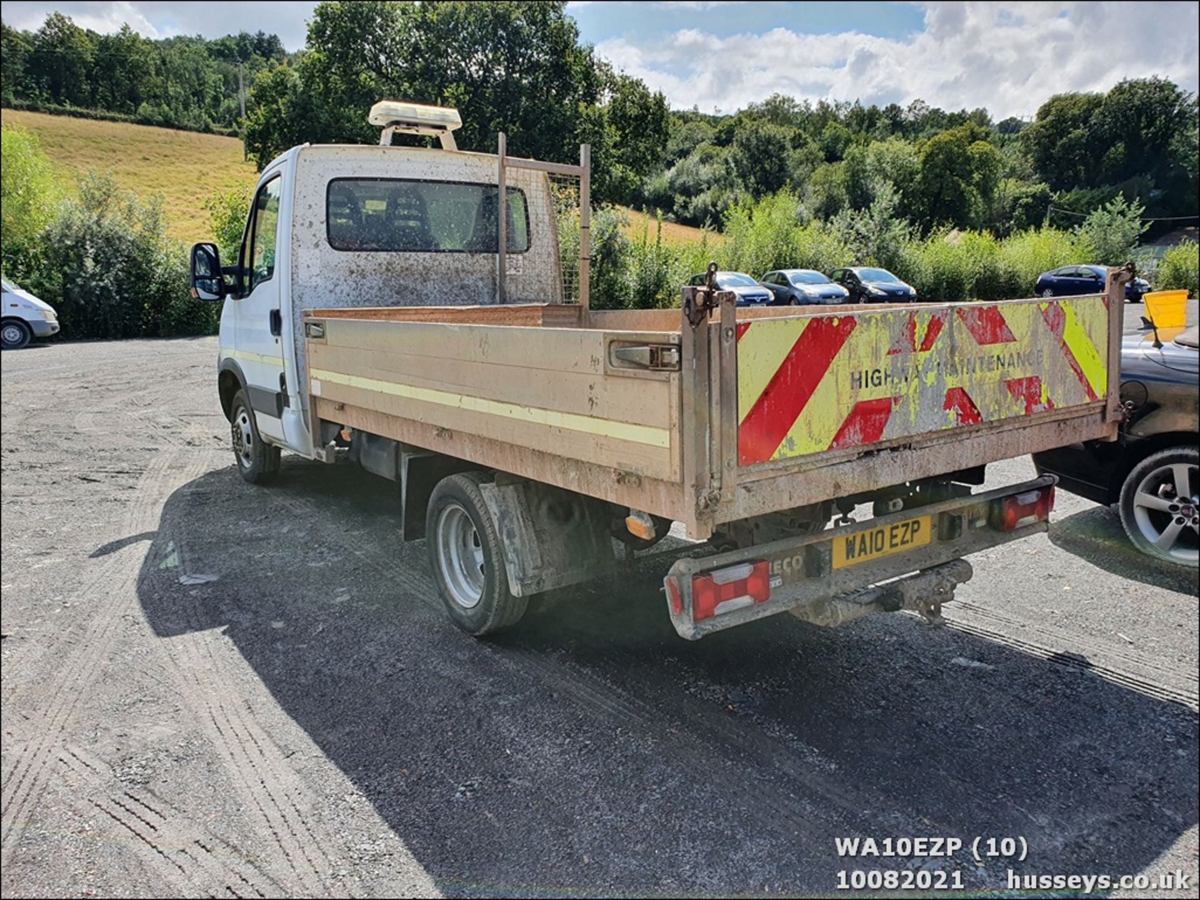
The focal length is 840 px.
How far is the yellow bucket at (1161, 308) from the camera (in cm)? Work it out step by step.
Endpoints: (1142, 302), (1187, 302)
Physical size ~ 24.7 cm
Size in pixels = 1187 - 1142 = 45 px
Distance = focal length * physical size / size in pixels = 840 * 24.7 / 45 = 461.1 cm
